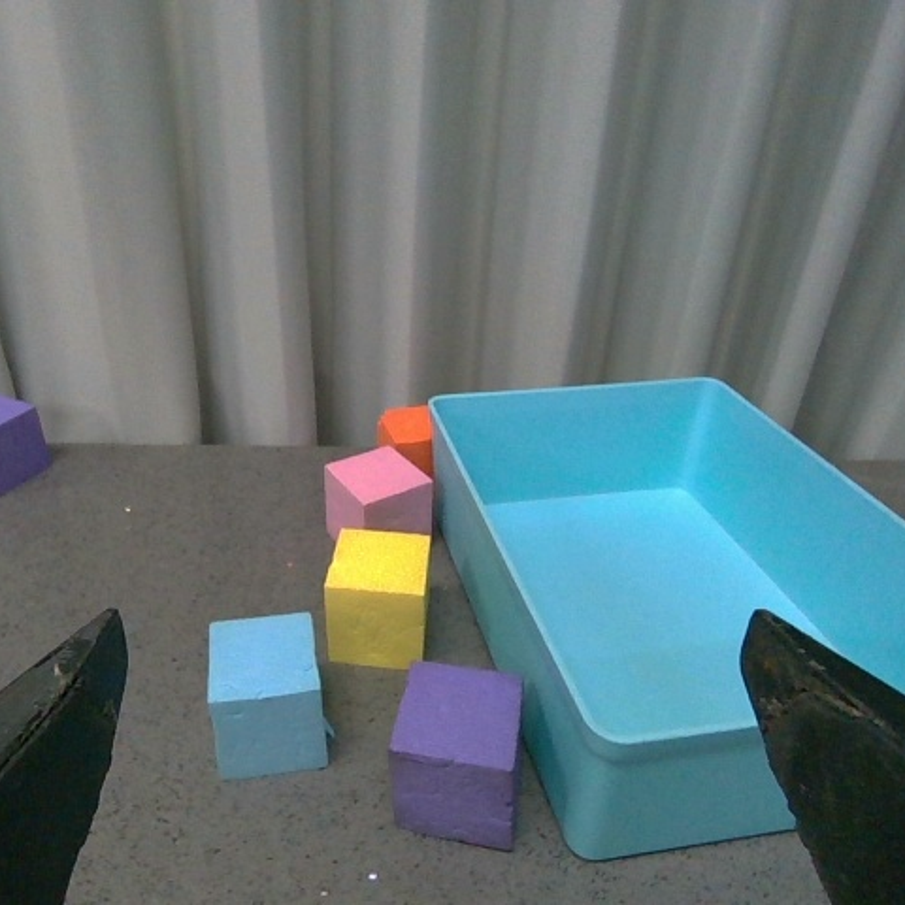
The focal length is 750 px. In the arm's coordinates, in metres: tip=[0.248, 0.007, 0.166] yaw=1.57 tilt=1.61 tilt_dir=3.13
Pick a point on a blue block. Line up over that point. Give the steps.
Blue block: pixel (266, 689)
Going straight down, the gripper lands: below the picture
Offset right in the picture ≈ -0.059 m
Offset up in the picture ≈ 0.201 m
Picture right, in the arm's axes = (cos(yaw), sin(yaw)) = (cos(1.57), sin(1.57)) = (0.001, 1.000)
Picture up, in the arm's axes = (-sin(yaw), cos(yaw)) = (-1.000, 0.001)
Move = offset right * picture right + offset up * picture up = -0.059 * (0.001, 1.000) + 0.201 * (-1.000, 0.001) = (-0.201, -0.059) m
Target = tip + move = (0.248, 0.007) + (-0.201, -0.059) = (0.047, -0.052) m
Distance to move = sqrt((-0.201)^2 + (-0.059)^2) = 0.209 m
Lined up before moving (within 0.02 m)? 0.209 >= 0.02, so no
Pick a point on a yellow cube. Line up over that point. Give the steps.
Yellow cube: pixel (376, 592)
Going straight down, the gripper lands: below the picture
Offset right in the picture ≈ -0.003 m
Offset up in the picture ≈ 0.269 m
Picture right, in the arm's axes = (cos(yaw), sin(yaw)) = (cos(1.57), sin(1.57)) = (0.001, 1.000)
Picture up, in the arm's axes = (-sin(yaw), cos(yaw)) = (-1.000, 0.001)
Move = offset right * picture right + offset up * picture up = -0.003 * (0.001, 1.000) + 0.269 * (-1.000, 0.001) = (-0.269, -0.003) m
Target = tip + move = (0.248, 0.007) + (-0.269, -0.003) = (-0.021, 0.004) m
Distance to move = sqrt((-0.269)^2 + (-0.003)^2) = 0.269 m
Lined up before moving (within 0.02 m)? 0.269 >= 0.02, so no
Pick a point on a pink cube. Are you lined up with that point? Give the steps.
Pink cube: pixel (379, 491)
Going straight down, the gripper lands: below the picture
Offset right in the picture ≈ 0.003 m
Offset up in the picture ≈ 0.380 m
Picture right, in the arm's axes = (cos(yaw), sin(yaw)) = (cos(1.57), sin(1.57)) = (0.001, 1.000)
Picture up, in the arm's axes = (-sin(yaw), cos(yaw)) = (-1.000, 0.001)
Move = offset right * picture right + offset up * picture up = 0.003 * (0.001, 1.000) + 0.380 * (-1.000, 0.001) = (-0.380, 0.003) m
Target = tip + move = (0.248, 0.007) + (-0.380, 0.003) = (-0.132, 0.010) m
Distance to move = sqrt((-0.380)^2 + 0.003^2) = 0.380 m
Lined up (within 0.02 m)? 0.380 >= 0.02, so no
